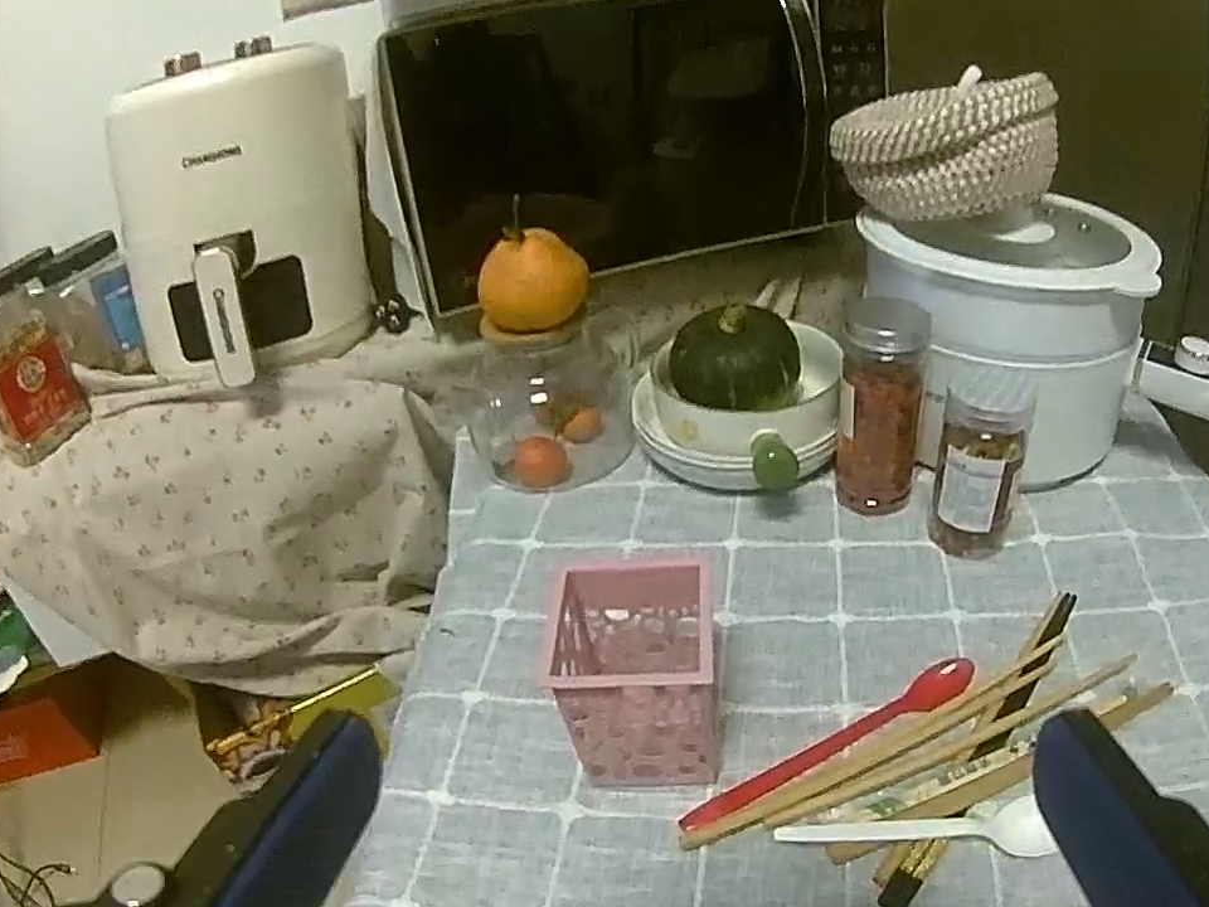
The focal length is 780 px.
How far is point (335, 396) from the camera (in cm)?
59.9
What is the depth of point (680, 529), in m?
0.543
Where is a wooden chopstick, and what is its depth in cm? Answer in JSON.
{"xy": [922, 728], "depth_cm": 38.9}
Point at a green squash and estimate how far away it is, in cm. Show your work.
Pixel: (733, 358)
Endpoints: (669, 357), (799, 357)
Size in the image = 799 - 669 = 130 px
Real size ≈ 9.5 cm
Distance from the camera = focal length · real size / size in the image = 780 · 9.5 / 130 = 57.0 cm
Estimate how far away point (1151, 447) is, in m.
0.573
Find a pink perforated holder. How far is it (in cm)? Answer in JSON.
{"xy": [627, 649], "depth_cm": 40.6}
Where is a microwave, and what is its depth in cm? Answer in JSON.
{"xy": [656, 120], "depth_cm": 57.4}
